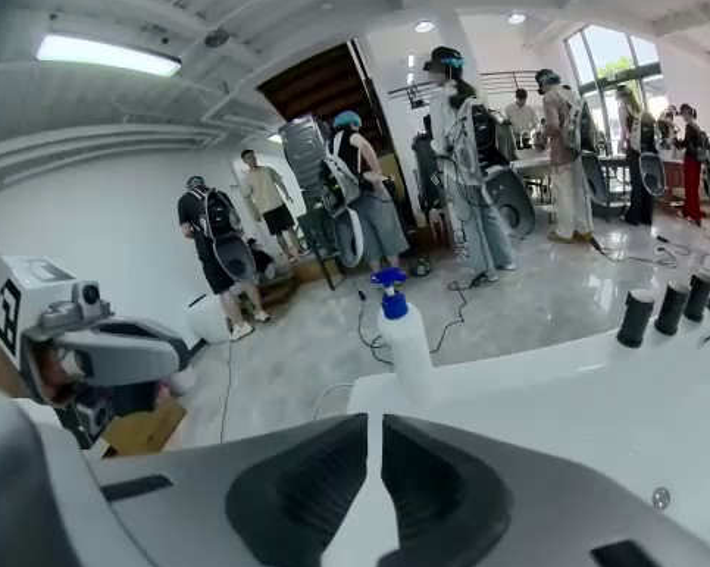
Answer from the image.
1. Need to know the nearer one: the bottle near (409,344) or pixel (305,384).
The bottle near (409,344)
2. distance from camera to pixel (290,300)? Say it as you would aloud.
Two hundred sixty-nine centimetres
3. Need the farther of pixel (457,340) and pixel (218,281) from the camera.
Pixel (218,281)
4. Which of the two, pixel (291,401) or pixel (316,182), is further from the camera?
Pixel (316,182)
